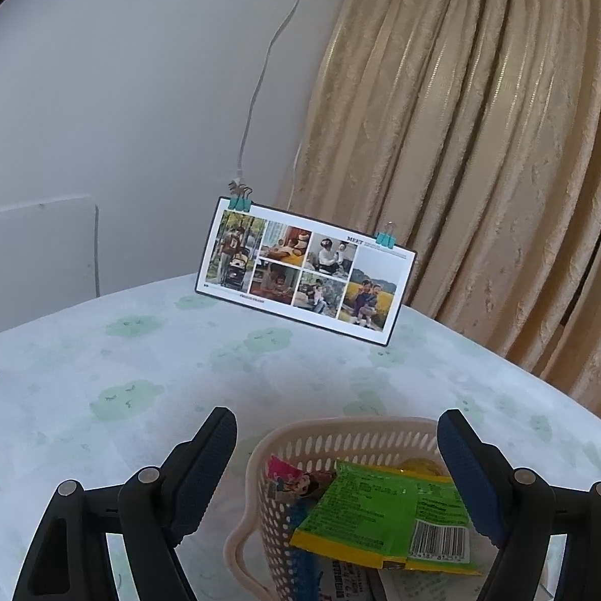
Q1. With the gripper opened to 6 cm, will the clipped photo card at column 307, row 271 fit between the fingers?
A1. No.

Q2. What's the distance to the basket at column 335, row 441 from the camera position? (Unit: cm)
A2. 19.3 cm.

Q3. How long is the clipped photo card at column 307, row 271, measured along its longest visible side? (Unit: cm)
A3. 28.7 cm.

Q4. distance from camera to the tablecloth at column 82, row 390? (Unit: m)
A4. 0.207 m.

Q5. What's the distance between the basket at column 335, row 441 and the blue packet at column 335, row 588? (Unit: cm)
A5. 9.6 cm.

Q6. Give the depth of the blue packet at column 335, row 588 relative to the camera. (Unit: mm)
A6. 127 mm.

